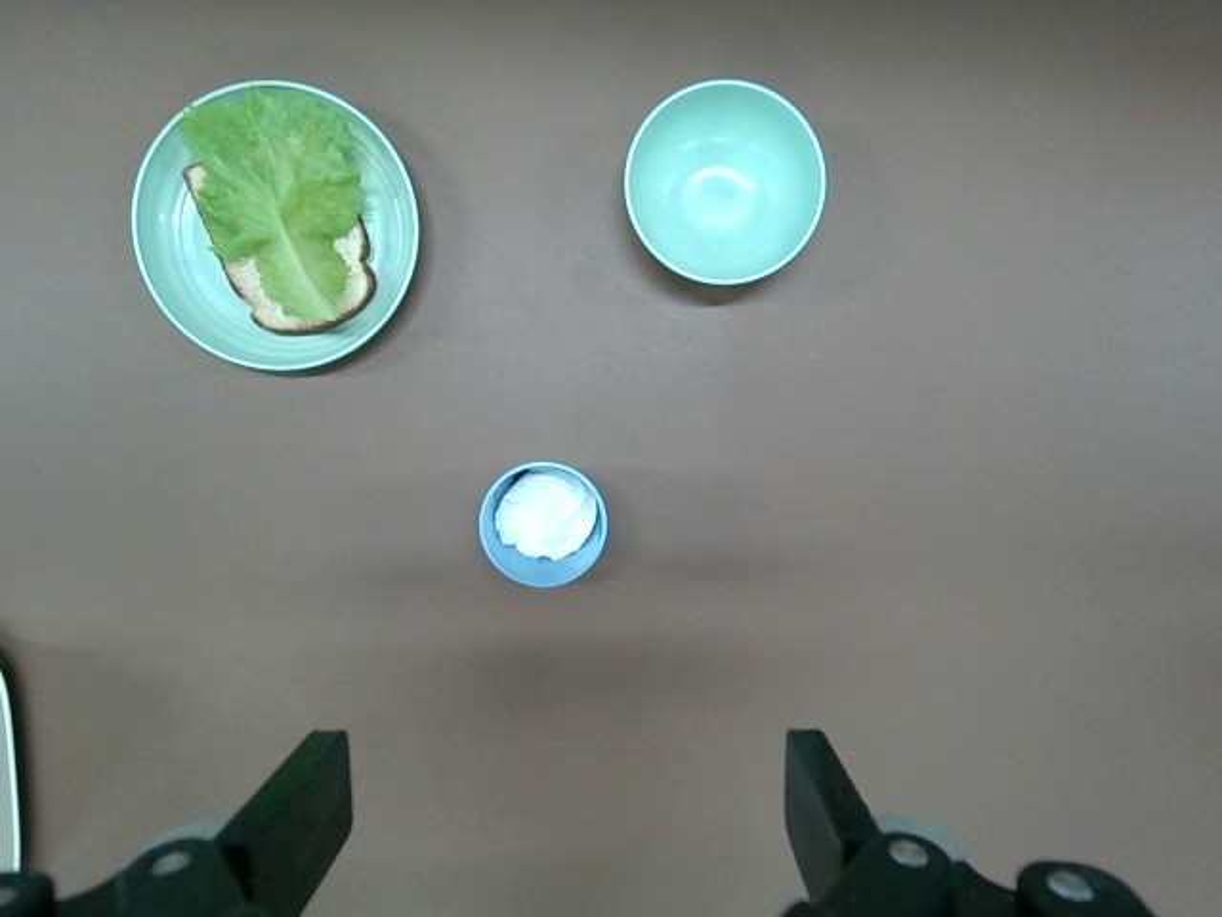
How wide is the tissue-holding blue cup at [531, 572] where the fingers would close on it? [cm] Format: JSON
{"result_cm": 9.2}

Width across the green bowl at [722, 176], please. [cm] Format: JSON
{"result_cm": 13.5}

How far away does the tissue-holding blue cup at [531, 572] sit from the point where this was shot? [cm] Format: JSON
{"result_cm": 53.5}

